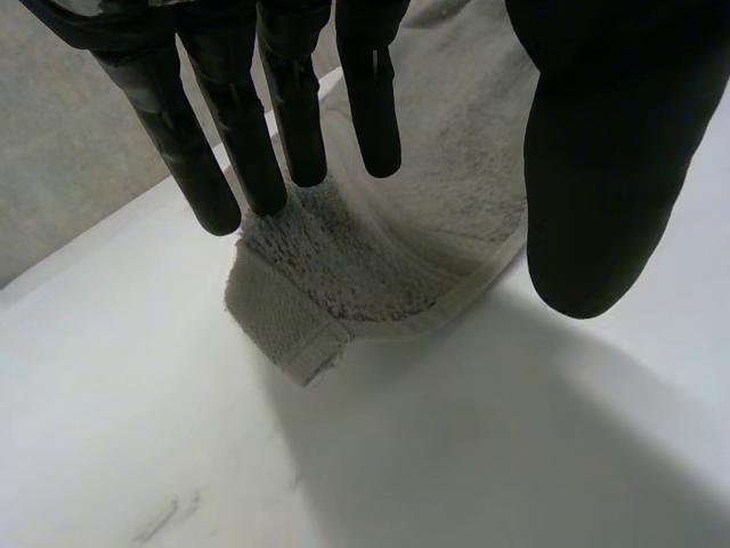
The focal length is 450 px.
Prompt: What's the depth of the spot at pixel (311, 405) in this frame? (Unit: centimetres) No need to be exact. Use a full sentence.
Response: The z-distance from the camera to the spot at pixel (311, 405) is 16 cm.

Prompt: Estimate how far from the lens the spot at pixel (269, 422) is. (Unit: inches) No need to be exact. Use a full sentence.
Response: Looking through the camera, the spot at pixel (269, 422) is about 6 in away.

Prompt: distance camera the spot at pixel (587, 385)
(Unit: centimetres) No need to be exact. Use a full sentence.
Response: The z-distance from the camera to the spot at pixel (587, 385) is 12 cm.

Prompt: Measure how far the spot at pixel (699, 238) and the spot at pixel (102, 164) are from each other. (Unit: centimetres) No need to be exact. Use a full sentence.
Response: The straight-line distance between the spot at pixel (699, 238) and the spot at pixel (102, 164) is 66 cm.

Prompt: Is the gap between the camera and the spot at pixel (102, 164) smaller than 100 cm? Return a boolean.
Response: true

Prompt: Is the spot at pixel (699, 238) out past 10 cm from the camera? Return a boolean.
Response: true

